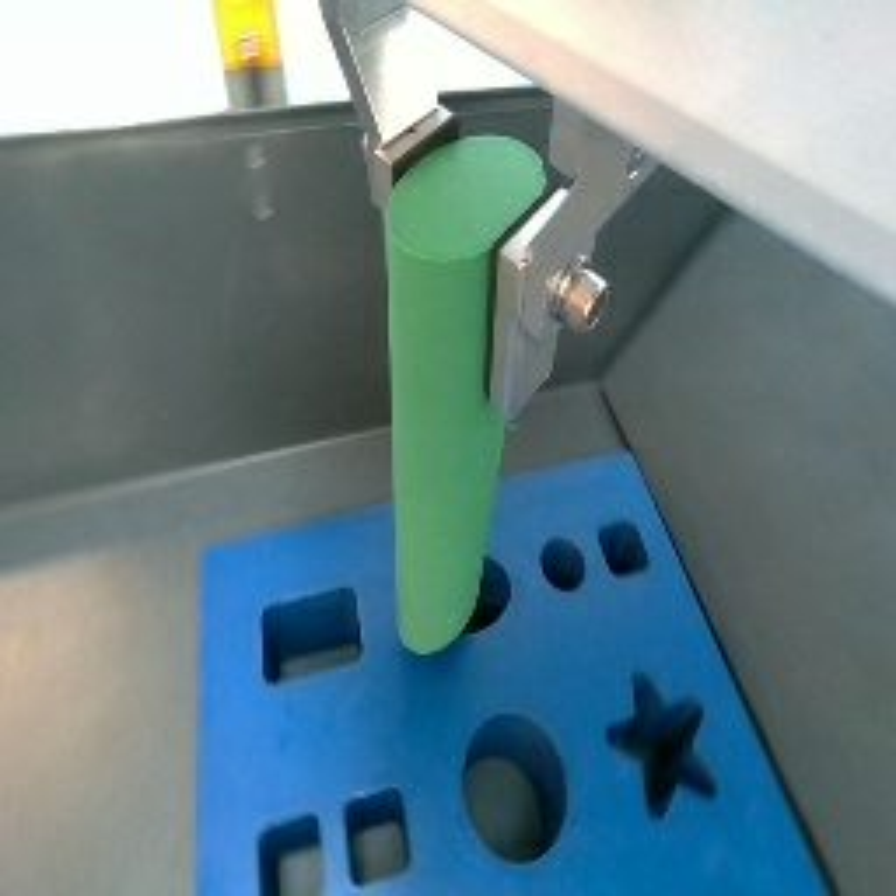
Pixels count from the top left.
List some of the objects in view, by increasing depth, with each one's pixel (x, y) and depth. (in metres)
- yellow and gray object: [484, 278]; 0.114 m
- blue shape sorting board: [320, 729]; 0.225 m

